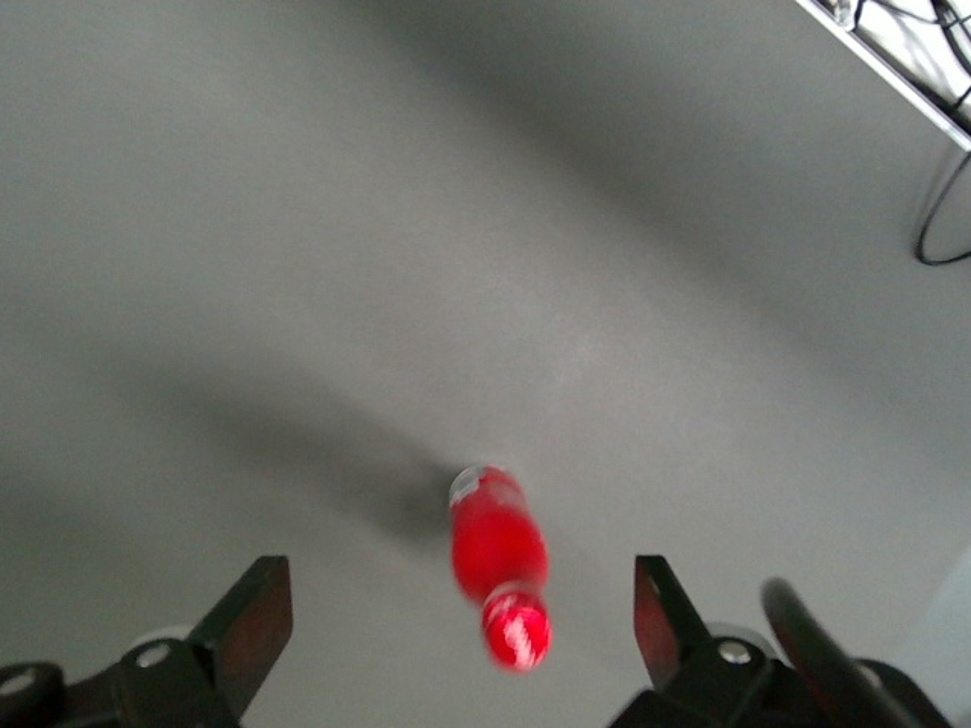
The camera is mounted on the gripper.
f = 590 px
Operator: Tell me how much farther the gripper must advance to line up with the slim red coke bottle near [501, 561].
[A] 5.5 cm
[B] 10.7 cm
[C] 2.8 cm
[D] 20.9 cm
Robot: B
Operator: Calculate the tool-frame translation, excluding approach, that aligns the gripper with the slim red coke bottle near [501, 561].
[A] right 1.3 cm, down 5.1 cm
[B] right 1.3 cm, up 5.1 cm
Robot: A
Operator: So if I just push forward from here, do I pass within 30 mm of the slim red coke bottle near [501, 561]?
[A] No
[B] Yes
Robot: A
